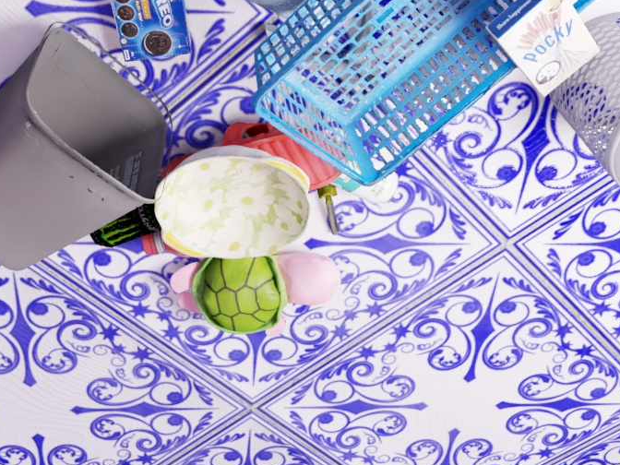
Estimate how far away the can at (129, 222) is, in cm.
111.1
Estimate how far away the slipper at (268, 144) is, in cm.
108.0
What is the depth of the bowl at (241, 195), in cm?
103.3
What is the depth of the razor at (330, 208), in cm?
115.2
